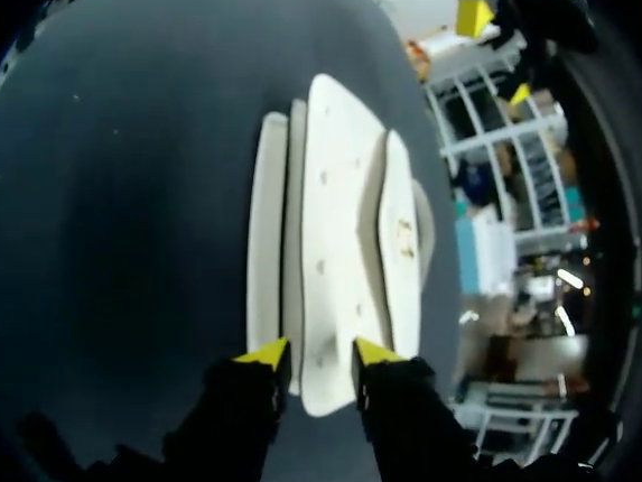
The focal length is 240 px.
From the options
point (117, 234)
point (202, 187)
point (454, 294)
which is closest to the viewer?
point (117, 234)

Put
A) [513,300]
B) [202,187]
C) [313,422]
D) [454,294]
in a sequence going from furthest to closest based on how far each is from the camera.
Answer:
[513,300] > [454,294] > [313,422] > [202,187]

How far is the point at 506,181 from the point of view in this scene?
2117 millimetres

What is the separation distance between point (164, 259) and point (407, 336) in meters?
0.175

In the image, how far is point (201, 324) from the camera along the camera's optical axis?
124mm

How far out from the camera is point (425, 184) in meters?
0.353

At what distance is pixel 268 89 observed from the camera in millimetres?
181

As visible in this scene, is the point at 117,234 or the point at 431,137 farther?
the point at 431,137

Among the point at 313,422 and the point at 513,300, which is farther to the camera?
the point at 513,300

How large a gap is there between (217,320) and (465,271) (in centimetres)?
173.3

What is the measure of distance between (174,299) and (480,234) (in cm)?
172.9

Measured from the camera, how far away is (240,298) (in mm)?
144

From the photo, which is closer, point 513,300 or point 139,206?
point 139,206

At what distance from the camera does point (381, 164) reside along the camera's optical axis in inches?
6.81

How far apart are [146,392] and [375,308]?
6.14 inches

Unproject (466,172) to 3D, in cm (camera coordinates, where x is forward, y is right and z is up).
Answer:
(253.9, 184.4, 89.3)

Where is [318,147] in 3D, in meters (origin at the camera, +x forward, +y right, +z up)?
(0.127, -0.001, 0.053)

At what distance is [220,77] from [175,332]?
0.192 meters

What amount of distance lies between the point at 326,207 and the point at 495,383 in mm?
3721

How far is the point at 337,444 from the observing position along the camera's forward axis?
6.75 inches

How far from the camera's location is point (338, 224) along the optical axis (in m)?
0.132

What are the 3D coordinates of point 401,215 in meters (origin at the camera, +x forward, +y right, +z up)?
(0.172, 0.061, 0.019)

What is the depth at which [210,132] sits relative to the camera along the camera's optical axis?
0.472ft
